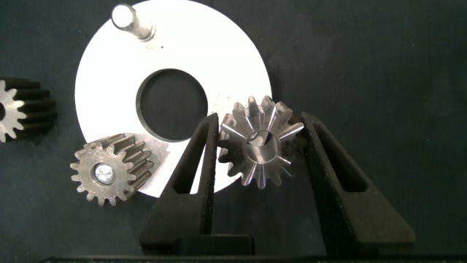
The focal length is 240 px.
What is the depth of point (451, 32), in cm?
15.2
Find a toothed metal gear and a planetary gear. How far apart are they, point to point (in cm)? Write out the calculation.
Toothed metal gear: pixel (257, 139), depth ~ 11.0 cm
Planetary gear: pixel (28, 112), depth ~ 15.2 cm
Difference in the image plane ~ 14.5 cm
Depth difference = 15.2 - 11.0 = 4.2 cm
Straight-line distance = sqrt(difference in the image plane**2 + depth difference**2) = sqrt(14.5**2 + 4.2**2) = 15.1 cm
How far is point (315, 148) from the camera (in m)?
0.094
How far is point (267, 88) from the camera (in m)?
0.157
